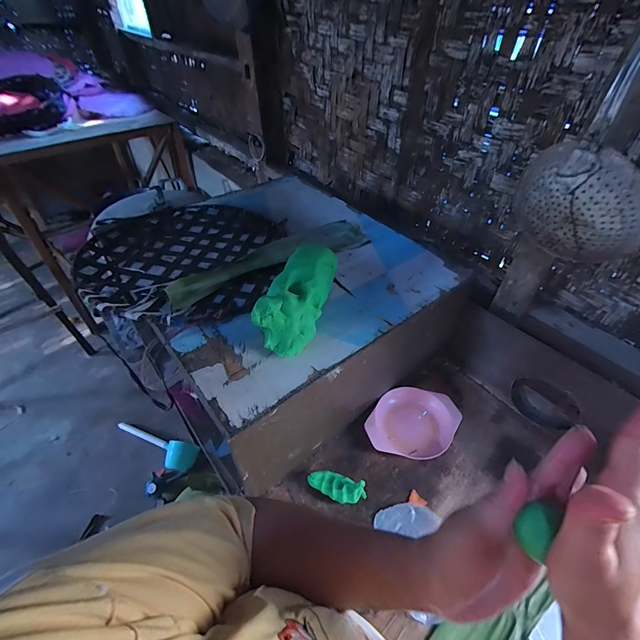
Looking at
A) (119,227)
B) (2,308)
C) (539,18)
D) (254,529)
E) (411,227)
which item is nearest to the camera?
(254,529)

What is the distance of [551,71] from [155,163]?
4.976ft

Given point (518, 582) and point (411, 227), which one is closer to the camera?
point (518, 582)

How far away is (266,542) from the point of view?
0.283 meters

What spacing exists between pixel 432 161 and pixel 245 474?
2.555ft

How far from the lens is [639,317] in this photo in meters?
0.632

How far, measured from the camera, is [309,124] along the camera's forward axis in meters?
1.057

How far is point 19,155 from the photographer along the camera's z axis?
1.104m

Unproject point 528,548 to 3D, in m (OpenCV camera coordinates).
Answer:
(0.127, 0.139, 0.204)

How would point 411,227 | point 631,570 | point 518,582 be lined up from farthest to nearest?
point 411,227
point 518,582
point 631,570

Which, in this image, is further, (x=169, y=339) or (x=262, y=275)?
(x=262, y=275)

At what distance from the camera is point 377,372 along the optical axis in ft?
1.965

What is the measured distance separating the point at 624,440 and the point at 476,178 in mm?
687

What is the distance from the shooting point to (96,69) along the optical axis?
2.068 meters

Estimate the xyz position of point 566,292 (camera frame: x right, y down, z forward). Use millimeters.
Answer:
(525, -58, 713)

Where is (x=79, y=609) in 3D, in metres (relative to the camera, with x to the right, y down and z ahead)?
(-0.118, 0.143, 0.165)

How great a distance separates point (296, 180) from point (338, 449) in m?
0.684

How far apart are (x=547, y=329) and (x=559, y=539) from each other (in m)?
0.588

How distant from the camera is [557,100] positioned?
572mm

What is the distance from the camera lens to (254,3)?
2.913ft

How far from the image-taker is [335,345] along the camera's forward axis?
0.502 m

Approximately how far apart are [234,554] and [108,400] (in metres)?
1.423

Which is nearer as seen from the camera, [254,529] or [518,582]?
[518,582]
